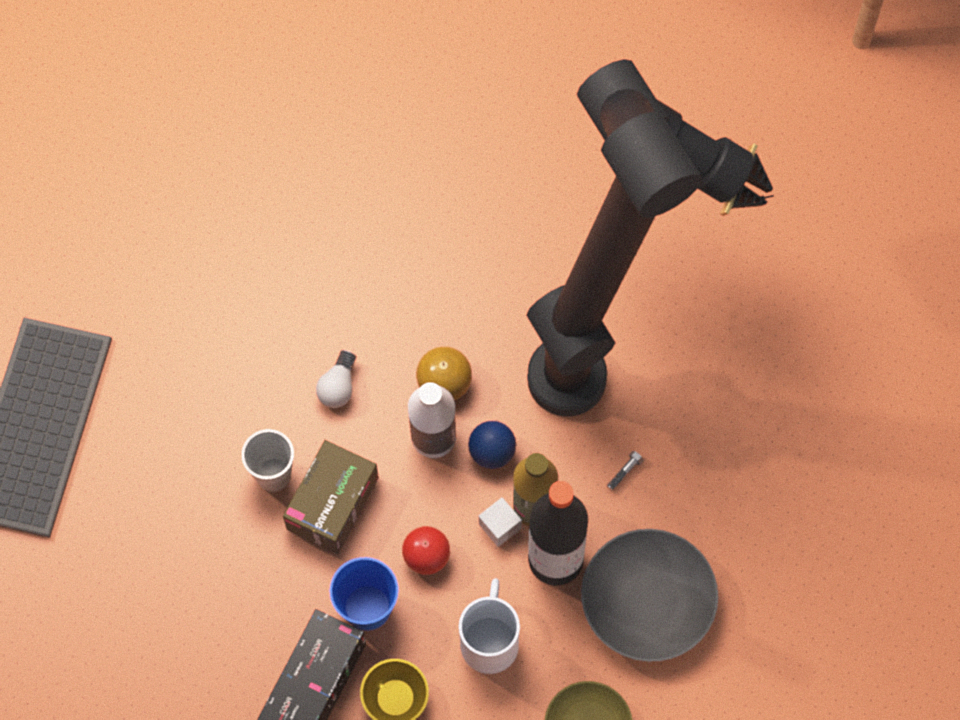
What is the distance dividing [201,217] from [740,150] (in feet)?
2.73

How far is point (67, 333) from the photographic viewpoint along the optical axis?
3.35m

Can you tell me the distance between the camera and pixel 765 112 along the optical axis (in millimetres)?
3482

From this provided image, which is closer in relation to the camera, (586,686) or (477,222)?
(586,686)

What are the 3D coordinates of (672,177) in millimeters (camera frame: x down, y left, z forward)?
(-210, -222, 2733)

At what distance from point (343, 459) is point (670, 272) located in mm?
551

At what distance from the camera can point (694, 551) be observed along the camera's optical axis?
3208 millimetres

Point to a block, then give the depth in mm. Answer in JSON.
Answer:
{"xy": [500, 522], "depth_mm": 3219}

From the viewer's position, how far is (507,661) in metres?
3.16

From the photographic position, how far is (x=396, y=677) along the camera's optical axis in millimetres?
3180

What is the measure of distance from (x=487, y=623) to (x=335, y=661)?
22.2 centimetres

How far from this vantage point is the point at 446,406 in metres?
3.17

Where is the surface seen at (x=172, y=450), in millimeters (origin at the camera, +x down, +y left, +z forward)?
(126, 428, 3303)

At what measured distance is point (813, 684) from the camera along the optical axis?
3180 millimetres

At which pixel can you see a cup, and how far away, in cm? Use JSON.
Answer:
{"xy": [269, 459], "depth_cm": 329.2}

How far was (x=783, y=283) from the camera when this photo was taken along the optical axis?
338.5 centimetres

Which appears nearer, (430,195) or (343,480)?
(343,480)

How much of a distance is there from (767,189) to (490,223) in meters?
0.49
